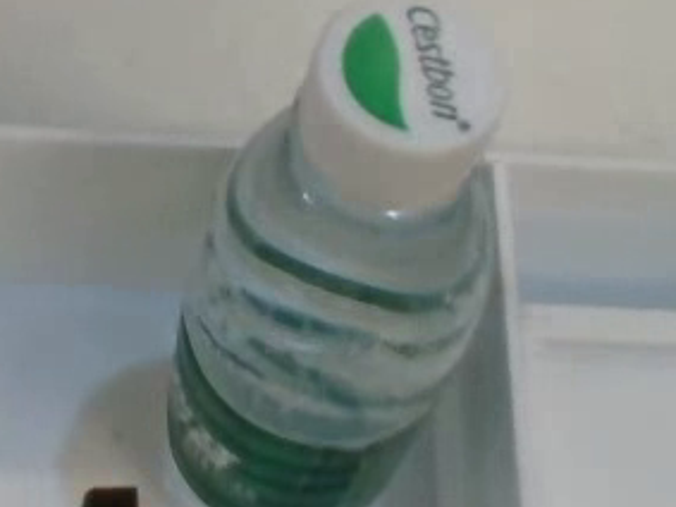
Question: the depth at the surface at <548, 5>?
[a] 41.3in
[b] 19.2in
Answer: [b]

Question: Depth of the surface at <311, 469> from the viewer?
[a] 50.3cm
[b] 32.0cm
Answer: [b]

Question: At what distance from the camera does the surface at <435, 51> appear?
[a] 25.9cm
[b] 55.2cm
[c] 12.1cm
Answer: [a]

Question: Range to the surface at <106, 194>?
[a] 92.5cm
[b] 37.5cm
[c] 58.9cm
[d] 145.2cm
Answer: [b]

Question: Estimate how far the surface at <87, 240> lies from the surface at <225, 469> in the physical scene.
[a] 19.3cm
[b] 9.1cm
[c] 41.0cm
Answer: [b]

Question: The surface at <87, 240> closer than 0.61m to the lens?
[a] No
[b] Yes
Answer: [b]

